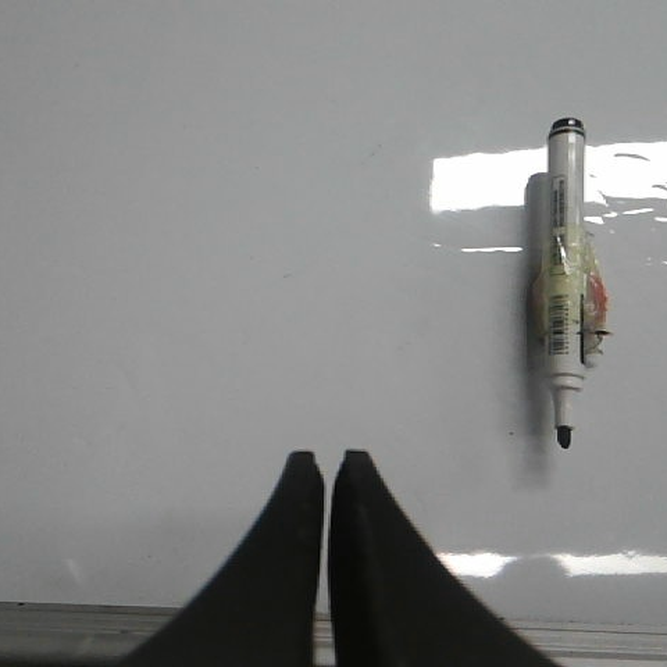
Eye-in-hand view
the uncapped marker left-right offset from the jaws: right 0.089m
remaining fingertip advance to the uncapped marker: 0.142m
